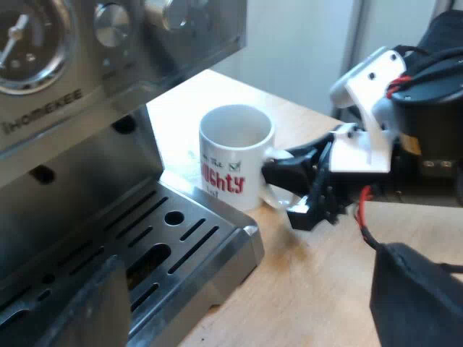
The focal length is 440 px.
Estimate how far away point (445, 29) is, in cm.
117.3
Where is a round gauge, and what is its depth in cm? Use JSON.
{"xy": [36, 27], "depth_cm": 17.4}
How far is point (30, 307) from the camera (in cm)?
33.6
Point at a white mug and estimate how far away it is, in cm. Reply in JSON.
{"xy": [236, 133], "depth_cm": 51.4}
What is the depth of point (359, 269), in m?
0.444
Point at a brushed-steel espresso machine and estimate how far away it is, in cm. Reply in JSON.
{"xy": [137, 234], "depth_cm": 39.1}
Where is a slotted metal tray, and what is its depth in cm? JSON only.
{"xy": [187, 252], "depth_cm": 37.7}
